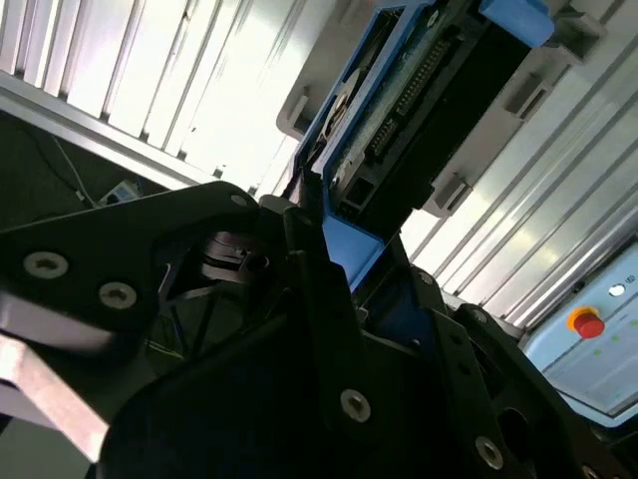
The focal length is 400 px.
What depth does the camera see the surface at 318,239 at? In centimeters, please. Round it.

11 cm

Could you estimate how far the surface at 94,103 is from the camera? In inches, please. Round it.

15 in

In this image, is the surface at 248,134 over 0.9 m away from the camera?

nope

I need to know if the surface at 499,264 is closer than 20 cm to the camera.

nope

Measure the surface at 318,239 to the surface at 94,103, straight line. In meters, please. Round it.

0.37 m

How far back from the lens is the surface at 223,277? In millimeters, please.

107 mm

